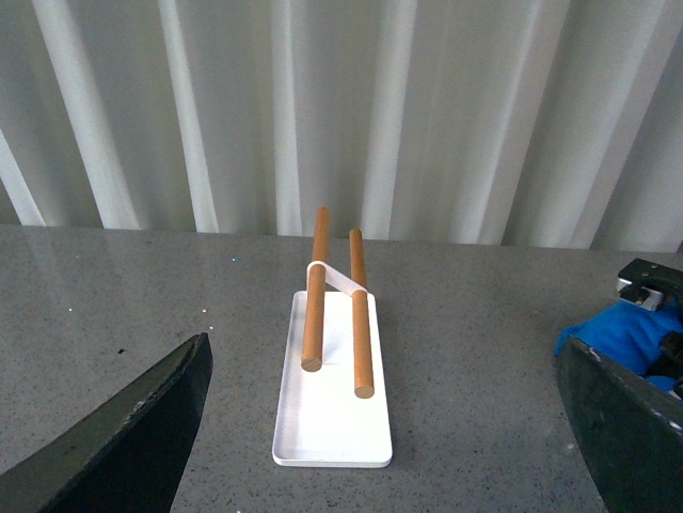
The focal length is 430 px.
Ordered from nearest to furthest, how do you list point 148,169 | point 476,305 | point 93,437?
point 93,437 < point 476,305 < point 148,169

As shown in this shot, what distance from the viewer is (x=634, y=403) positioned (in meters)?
0.077

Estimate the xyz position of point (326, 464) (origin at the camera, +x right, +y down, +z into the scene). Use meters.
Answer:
(-0.014, 0.174, 0.368)

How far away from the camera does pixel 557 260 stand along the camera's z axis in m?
0.706

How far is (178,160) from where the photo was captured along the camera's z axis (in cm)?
70.3

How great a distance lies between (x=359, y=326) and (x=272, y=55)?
42.2 centimetres

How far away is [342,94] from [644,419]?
2.012ft

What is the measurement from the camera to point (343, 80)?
0.610 metres

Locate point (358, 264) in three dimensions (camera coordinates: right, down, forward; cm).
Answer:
(1.8, 0.1, 45.6)

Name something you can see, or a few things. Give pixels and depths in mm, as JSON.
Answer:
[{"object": "towel", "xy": [630, 331], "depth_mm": 401}, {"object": "desktop", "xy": [479, 374], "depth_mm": 477}, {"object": "tray", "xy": [331, 412], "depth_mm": 419}]

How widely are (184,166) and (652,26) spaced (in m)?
0.691

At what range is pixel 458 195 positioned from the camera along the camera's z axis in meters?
0.725

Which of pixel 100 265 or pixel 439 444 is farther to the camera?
pixel 100 265

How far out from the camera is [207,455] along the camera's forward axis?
0.376 meters

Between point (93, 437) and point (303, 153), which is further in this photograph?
point (303, 153)

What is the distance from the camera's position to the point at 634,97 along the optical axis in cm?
59.1

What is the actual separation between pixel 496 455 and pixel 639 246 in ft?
1.935

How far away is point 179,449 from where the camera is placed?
8.5cm
